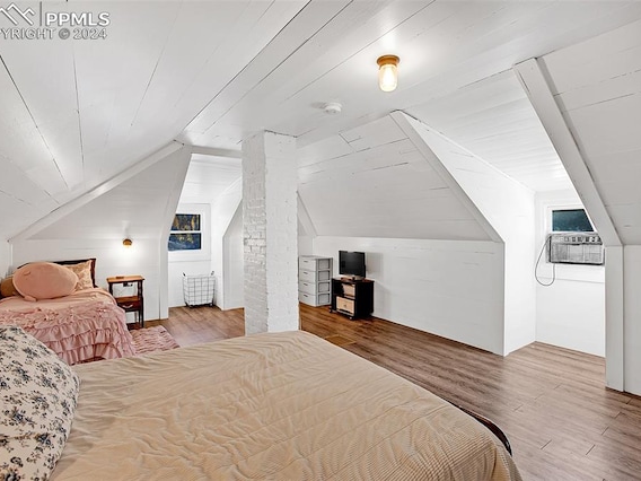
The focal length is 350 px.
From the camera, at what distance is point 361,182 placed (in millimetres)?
4164

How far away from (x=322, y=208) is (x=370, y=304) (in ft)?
5.46

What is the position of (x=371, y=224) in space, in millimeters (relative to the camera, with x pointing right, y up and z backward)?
(737, 234, -4954)

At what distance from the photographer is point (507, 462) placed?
115 cm

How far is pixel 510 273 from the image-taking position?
3.77 m

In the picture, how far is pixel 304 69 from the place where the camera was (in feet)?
6.29

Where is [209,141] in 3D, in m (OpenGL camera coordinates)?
(-1.05, 0.94, -3.35)

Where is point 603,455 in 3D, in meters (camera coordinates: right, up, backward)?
(1.71, -1.30, -2.07)

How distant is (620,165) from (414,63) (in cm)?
157

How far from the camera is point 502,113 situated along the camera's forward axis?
101 inches

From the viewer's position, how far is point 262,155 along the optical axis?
3.14 metres

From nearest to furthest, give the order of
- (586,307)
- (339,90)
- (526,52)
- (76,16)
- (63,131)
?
(76,16), (63,131), (526,52), (339,90), (586,307)

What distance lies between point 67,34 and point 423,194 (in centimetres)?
341

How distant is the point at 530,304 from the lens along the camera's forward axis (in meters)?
4.12

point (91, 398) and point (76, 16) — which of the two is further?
point (91, 398)

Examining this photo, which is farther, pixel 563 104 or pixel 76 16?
pixel 563 104

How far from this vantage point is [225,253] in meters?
5.78

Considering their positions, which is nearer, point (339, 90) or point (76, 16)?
point (76, 16)

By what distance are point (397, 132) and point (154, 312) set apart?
4.39 m

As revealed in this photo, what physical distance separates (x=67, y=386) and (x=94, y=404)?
12 cm

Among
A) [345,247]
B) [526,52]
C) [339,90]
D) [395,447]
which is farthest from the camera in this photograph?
[345,247]

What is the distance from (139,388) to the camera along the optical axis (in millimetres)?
1481

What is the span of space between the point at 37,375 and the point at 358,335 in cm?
366
